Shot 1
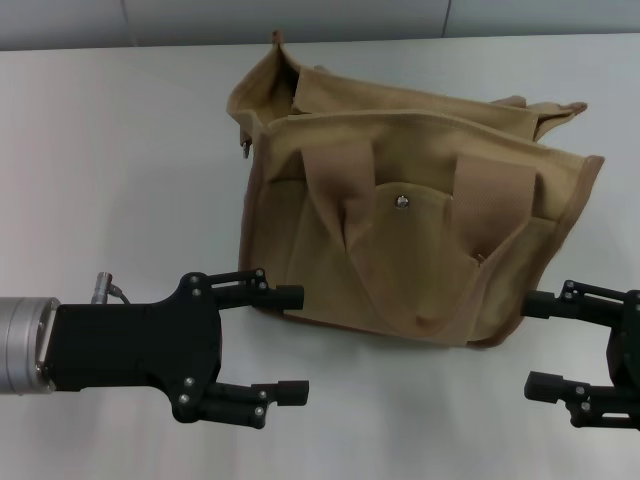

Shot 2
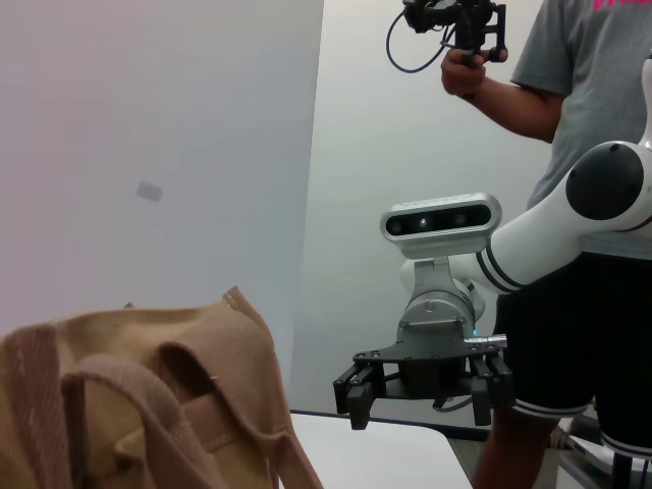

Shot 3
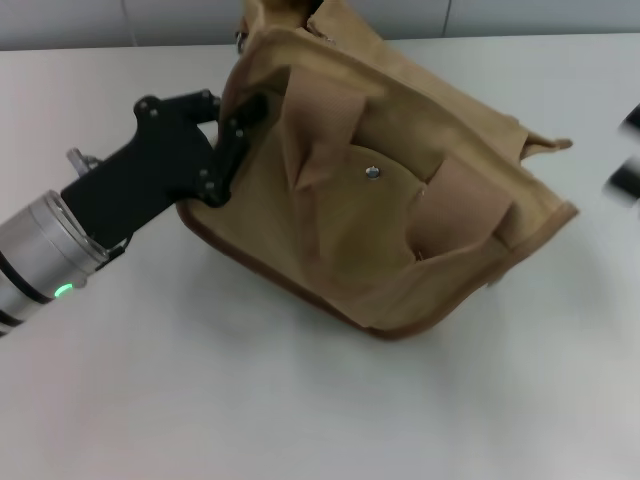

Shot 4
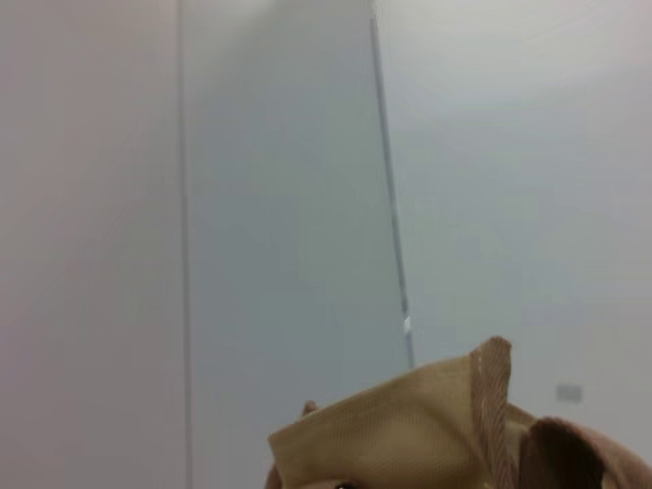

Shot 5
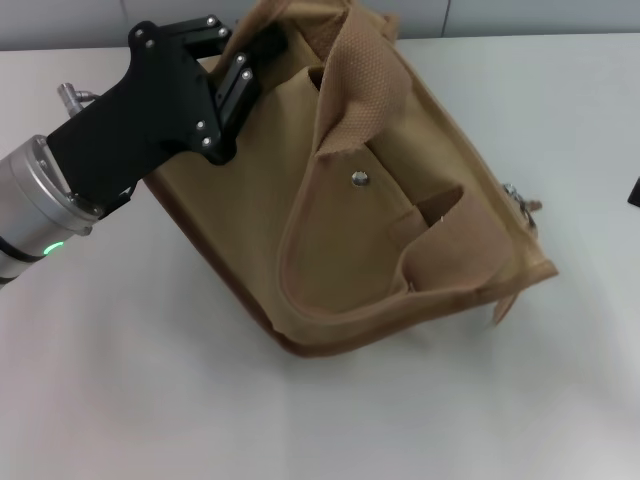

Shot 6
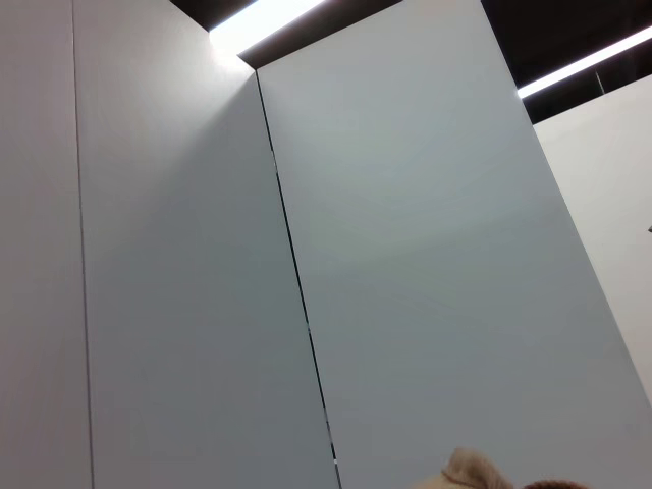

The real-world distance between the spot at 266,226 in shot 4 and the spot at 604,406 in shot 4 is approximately 19.8 in.
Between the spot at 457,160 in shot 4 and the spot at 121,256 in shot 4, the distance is 24.0 in.
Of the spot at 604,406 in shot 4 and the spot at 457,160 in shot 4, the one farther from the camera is the spot at 457,160 in shot 4.
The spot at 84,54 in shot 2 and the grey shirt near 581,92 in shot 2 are 30.4 in apart.
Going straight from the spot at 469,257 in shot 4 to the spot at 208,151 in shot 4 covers 18.3 in.
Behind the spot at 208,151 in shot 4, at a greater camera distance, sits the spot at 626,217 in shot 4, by 4.9 in.
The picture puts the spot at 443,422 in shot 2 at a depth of 86.7 in.
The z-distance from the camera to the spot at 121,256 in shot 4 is 23.9 in.
